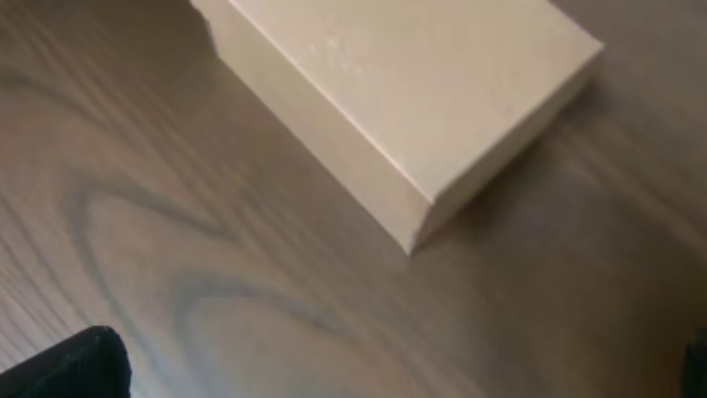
* **deeper of the surface at [535, 178] and the surface at [452, 90]:** the surface at [535, 178]
* **the surface at [457, 386] distance from lens:** 33 cm
* **sensor-to-surface at [633, 222] distance:** 36 cm
* **viewer distance to the surface at [357, 280]:** 35 cm
* **camera depth of the surface at [52, 249]:** 35 cm
* **distance camera to the surface at [69, 198]:** 36 cm
